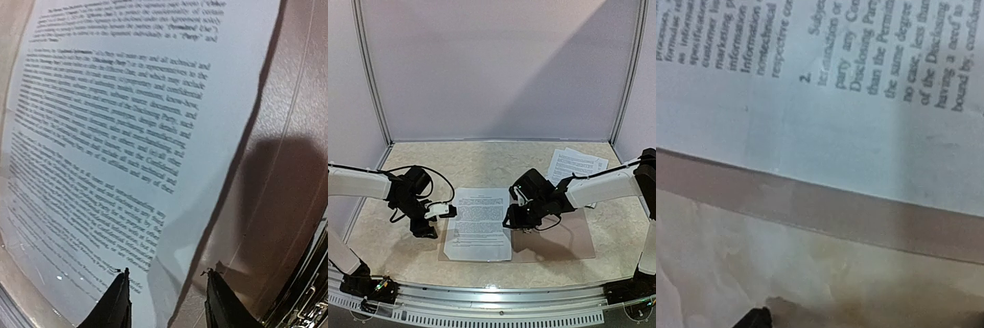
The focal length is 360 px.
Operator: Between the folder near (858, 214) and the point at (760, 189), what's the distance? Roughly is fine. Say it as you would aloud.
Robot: three centimetres
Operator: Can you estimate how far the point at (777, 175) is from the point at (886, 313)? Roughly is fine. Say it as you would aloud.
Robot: five centimetres
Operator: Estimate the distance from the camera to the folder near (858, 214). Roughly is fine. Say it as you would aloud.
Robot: nine centimetres
